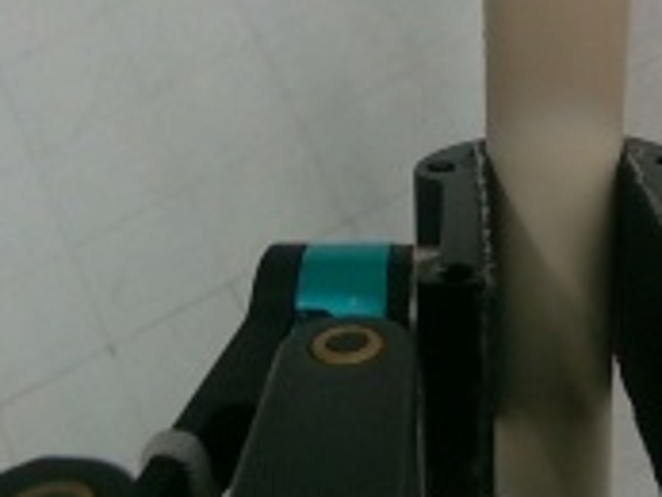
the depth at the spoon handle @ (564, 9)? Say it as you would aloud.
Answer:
eight centimetres
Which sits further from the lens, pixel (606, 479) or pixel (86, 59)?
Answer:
pixel (86, 59)
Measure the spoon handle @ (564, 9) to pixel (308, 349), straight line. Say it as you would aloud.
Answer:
four centimetres
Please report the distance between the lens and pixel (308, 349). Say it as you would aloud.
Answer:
seven centimetres
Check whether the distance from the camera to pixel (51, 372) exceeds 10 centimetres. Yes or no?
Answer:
yes
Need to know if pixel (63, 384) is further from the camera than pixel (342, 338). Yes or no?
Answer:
yes
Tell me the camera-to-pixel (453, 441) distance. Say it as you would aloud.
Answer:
eight centimetres
